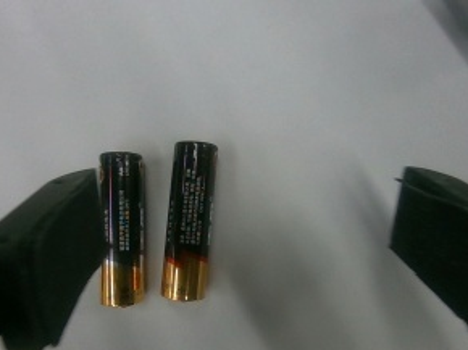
The maximum extent of the black-and-gold cylindrical battery at [192, 181] is roughly 2.0 inches.
To grasp the black-and-gold cylindrical battery at [192, 181], the gripper must open about 0.5 inches.
The estimated depth of the black-and-gold cylindrical battery at [192, 181] from the camera is 4.3 inches.
